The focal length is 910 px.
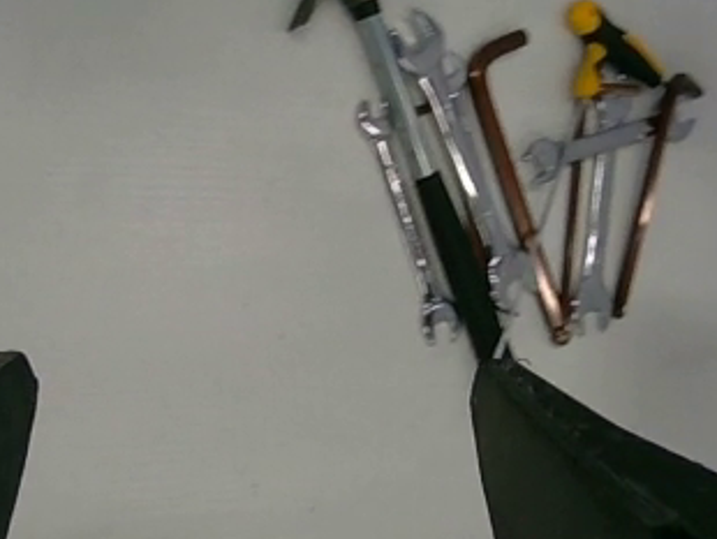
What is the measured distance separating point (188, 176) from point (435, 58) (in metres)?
0.151

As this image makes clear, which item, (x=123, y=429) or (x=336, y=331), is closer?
(x=123, y=429)

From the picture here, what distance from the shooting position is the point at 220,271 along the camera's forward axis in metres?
0.423

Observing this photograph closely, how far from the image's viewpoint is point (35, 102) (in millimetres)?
378

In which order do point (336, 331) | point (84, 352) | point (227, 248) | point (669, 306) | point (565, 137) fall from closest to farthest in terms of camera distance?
point (84, 352), point (227, 248), point (336, 331), point (565, 137), point (669, 306)

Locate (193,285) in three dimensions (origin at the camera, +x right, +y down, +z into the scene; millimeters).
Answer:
(-77, 7, 416)

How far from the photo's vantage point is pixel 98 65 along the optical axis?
0.392 metres

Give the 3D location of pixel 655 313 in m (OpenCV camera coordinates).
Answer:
(0.183, 0.027, 0.575)

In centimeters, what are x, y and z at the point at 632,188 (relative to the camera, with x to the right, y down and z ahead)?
(16.5, -4.9, 56.3)

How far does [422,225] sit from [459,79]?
0.082 m

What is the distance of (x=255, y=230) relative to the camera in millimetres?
433

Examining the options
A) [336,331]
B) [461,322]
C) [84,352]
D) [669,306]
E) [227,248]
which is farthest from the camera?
[669,306]

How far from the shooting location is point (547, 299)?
1.718 ft

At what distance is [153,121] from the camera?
0.405 m

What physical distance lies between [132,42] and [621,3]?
308mm

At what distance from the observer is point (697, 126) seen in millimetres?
593

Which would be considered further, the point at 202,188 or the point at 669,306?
the point at 669,306

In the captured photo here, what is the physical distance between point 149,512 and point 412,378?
154mm

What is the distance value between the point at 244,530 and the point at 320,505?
0.042 m

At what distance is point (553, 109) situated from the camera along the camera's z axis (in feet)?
1.738

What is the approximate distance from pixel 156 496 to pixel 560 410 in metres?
0.325

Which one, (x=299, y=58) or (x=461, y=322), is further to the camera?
(x=461, y=322)

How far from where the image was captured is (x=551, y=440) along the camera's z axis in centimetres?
10.8
